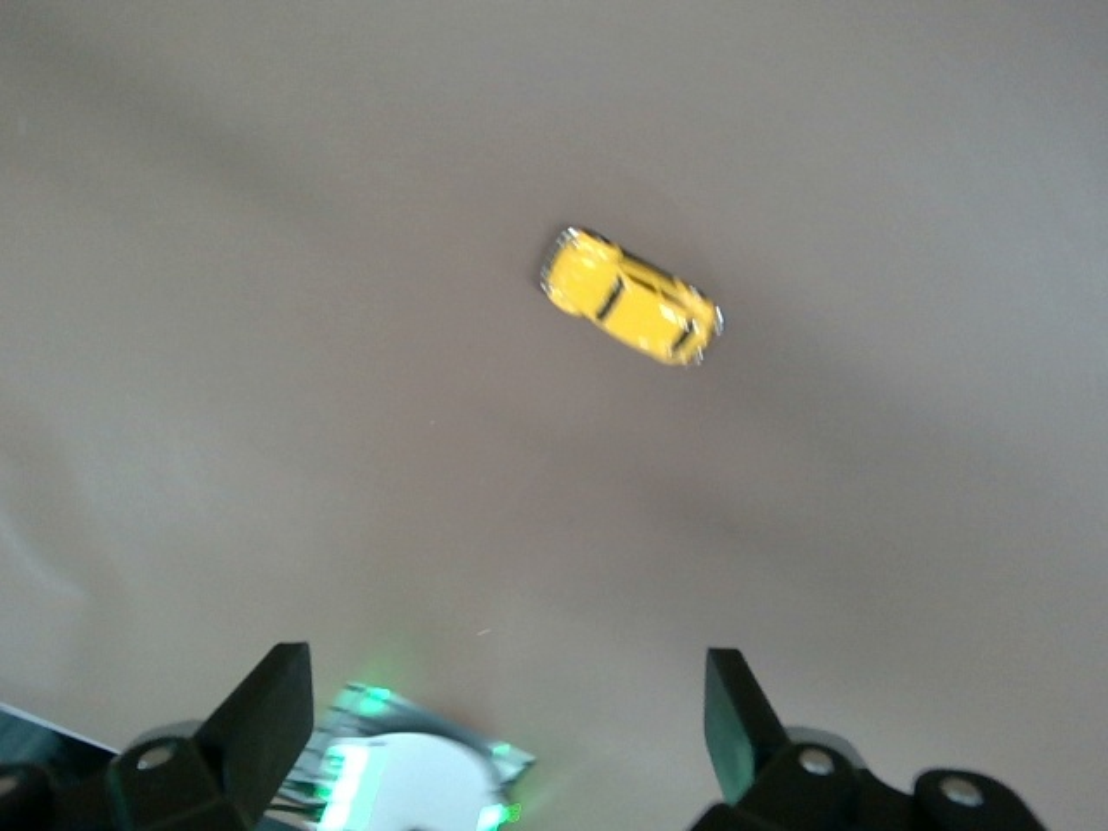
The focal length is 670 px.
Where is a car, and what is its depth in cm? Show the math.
Pixel: (629, 295)
Endpoints: (547, 254), (710, 342)
Apparent span = √((710 - 547)² + (342 - 254)²) = 185 px
Actual span ≈ 11.2 cm
Depth = focal length · actual span / apparent span = 670 · 11.2 / 185 = 40.6 cm
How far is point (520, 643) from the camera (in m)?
0.56
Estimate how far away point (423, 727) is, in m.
0.62
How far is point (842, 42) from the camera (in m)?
0.34
